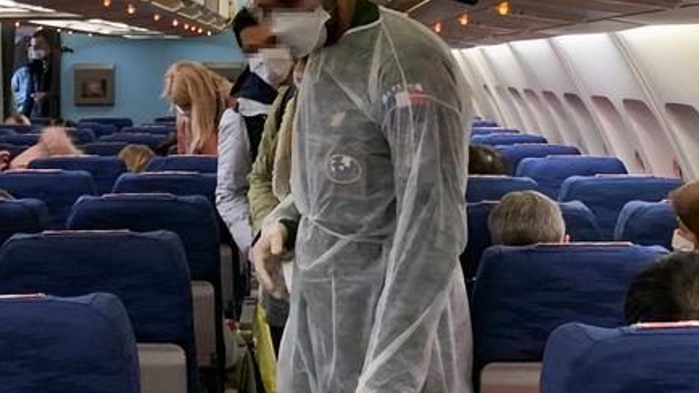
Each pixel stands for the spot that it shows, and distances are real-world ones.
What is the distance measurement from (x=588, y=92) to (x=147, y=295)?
8.63 meters

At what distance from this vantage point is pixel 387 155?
265cm

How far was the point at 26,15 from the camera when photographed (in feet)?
45.2

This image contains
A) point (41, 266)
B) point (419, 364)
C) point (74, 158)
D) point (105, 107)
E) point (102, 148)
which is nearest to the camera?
point (419, 364)

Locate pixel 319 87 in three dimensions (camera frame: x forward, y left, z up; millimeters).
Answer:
(2727, 70, 256)

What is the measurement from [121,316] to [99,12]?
1115cm

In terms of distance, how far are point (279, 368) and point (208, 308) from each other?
6.80 feet

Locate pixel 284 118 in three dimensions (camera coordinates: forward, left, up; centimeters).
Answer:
(381, 21, 26)

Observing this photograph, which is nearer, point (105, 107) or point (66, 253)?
point (66, 253)

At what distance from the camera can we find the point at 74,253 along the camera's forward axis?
377 cm

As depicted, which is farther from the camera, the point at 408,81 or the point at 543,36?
the point at 543,36

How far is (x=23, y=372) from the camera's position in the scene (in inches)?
105

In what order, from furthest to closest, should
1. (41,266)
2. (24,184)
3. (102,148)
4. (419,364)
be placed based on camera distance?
(102,148)
(24,184)
(41,266)
(419,364)

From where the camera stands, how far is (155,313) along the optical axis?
389 cm

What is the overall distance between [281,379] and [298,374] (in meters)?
0.09

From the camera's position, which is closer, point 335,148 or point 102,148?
point 335,148

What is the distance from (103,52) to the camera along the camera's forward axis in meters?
28.7

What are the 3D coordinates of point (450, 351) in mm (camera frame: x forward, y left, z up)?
(2704, -232, -359)

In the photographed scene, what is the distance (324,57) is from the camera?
8.90 feet

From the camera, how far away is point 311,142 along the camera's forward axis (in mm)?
2740

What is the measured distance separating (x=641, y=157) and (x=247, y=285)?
14.9ft

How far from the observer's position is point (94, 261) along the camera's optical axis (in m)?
3.79

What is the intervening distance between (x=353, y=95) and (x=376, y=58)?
0.10 meters
